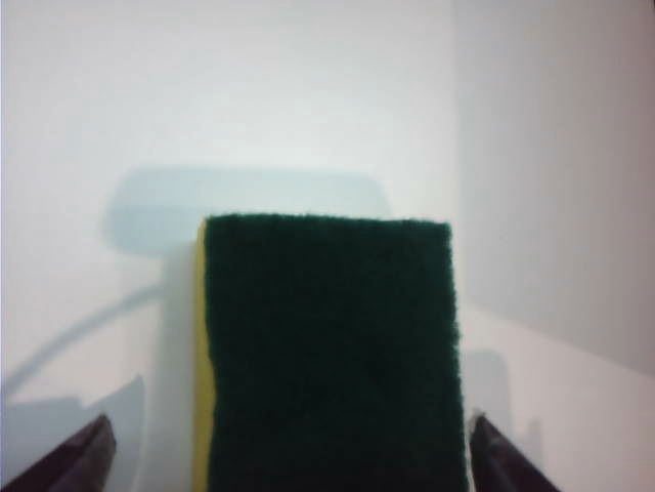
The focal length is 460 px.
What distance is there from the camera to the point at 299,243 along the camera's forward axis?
0.388ft

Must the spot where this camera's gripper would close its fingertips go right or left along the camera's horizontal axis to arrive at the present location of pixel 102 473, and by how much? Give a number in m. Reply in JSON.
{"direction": "left", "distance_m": 0.034}

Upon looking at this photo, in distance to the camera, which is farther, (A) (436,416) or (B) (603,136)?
(B) (603,136)

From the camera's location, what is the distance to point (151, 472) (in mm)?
122

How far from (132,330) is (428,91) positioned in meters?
0.13

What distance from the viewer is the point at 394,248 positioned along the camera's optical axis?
0.420ft

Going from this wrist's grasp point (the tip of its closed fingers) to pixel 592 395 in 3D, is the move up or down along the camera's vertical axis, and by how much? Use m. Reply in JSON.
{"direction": "down", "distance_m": 0.019}

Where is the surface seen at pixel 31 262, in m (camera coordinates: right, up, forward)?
(-0.079, -0.004, 0.121)

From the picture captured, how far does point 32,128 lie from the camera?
5.00 inches

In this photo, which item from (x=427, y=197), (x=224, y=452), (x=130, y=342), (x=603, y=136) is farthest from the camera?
(x=603, y=136)

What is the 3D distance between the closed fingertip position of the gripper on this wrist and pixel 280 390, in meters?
0.02

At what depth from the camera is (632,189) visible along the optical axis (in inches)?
8.38

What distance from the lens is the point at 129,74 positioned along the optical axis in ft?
0.46

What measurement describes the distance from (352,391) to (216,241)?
50 mm

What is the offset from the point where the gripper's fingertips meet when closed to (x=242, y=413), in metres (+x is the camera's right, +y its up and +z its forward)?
(-0.012, 0.000, 0.013)

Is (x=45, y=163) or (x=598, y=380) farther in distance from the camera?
(x=598, y=380)

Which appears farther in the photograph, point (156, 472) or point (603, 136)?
point (603, 136)

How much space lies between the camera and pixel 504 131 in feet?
0.62

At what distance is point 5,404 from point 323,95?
0.423ft

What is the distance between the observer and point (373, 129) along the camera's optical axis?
0.549 ft

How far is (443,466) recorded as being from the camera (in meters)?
0.12

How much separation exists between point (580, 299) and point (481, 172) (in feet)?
0.22

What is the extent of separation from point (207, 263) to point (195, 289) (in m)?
0.03

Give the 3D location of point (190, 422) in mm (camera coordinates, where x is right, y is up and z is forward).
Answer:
(-40, -48, 127)

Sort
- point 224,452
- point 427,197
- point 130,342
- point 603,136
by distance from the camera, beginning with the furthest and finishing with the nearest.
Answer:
point 603,136, point 427,197, point 130,342, point 224,452

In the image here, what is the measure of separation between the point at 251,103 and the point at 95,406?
10.0 centimetres

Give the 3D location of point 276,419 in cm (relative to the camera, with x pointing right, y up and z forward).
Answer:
(-1.4, -4.1, 11.0)
